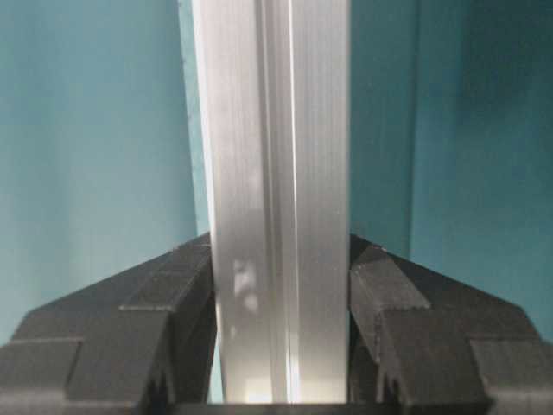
I need to know which of the point at column 168, row 144 and the point at column 93, row 348 is farther from the camera. -> It would be the point at column 168, row 144.
I need to know which of the point at column 423, row 200 and the point at column 248, row 28 is farther from the camera. -> It would be the point at column 423, row 200.
I need to know which of the point at column 549, row 372 and the point at column 137, row 263 is farther from the camera. -> It would be the point at column 137, row 263.
Distance from the point at column 93, row 348 to the point at column 423, row 200? -> Somewhere around 15.3 cm.
Please estimate how far the point at column 248, row 28 lies from the point at column 549, row 372. -> 7.4 cm
Depth to the point at column 119, row 34, please. -> Close to 18.7 cm.
Report the point-to-point distance between the point at column 137, row 263 and the point at column 119, row 34. -> Looks like 8.4 cm.
